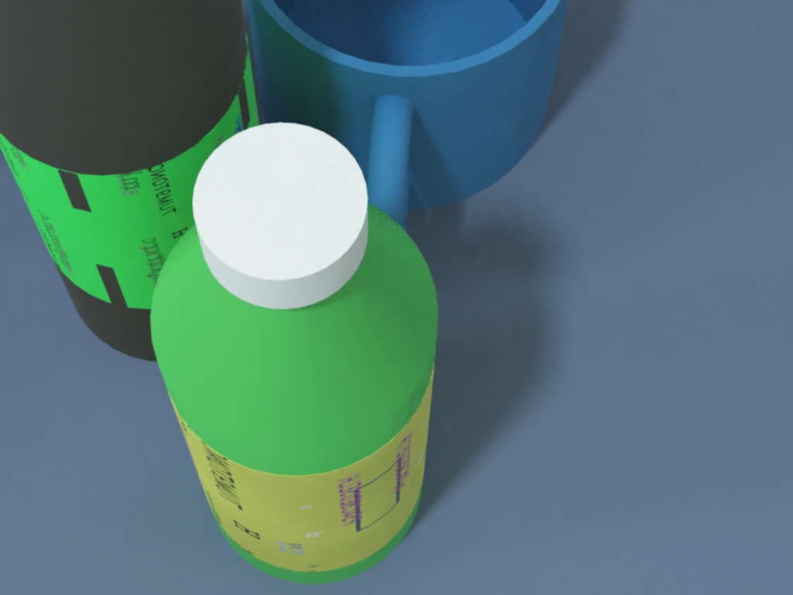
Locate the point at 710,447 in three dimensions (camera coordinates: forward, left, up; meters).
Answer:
(0.437, -0.086, -0.041)

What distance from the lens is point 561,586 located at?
1.383ft

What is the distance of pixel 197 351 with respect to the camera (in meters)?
0.303

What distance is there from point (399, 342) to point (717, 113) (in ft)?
0.672

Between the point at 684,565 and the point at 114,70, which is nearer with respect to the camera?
the point at 114,70

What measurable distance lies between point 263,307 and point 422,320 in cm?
4.1

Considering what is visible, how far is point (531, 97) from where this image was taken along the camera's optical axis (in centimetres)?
43.5

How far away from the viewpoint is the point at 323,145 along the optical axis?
0.278 metres

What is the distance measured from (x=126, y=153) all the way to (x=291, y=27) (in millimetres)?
83

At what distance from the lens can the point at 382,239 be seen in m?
0.304

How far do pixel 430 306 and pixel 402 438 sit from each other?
3.3 centimetres

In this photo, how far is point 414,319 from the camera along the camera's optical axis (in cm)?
31.1

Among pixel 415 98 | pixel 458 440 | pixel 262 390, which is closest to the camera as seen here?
pixel 262 390

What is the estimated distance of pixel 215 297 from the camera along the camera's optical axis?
0.957 ft

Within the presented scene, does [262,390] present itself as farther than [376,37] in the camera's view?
No

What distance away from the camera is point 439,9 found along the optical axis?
1.590 ft

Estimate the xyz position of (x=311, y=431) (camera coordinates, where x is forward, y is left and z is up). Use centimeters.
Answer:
(30.7, 1.6, -2.6)

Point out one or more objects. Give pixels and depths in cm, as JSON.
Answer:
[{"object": "mug", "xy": [433, 104], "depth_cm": 40.7}]
